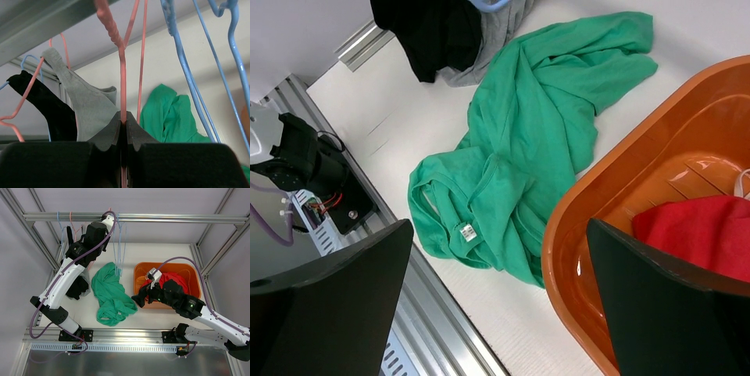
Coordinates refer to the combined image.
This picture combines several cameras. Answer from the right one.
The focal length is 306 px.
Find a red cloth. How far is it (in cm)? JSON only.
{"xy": [695, 235], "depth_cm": 26.3}
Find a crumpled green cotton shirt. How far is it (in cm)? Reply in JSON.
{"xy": [531, 141], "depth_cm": 41.1}
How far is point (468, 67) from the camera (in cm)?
50.8
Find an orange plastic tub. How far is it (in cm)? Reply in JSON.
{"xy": [602, 196], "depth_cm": 29.2}
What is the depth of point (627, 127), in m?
0.424
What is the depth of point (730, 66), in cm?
24.2
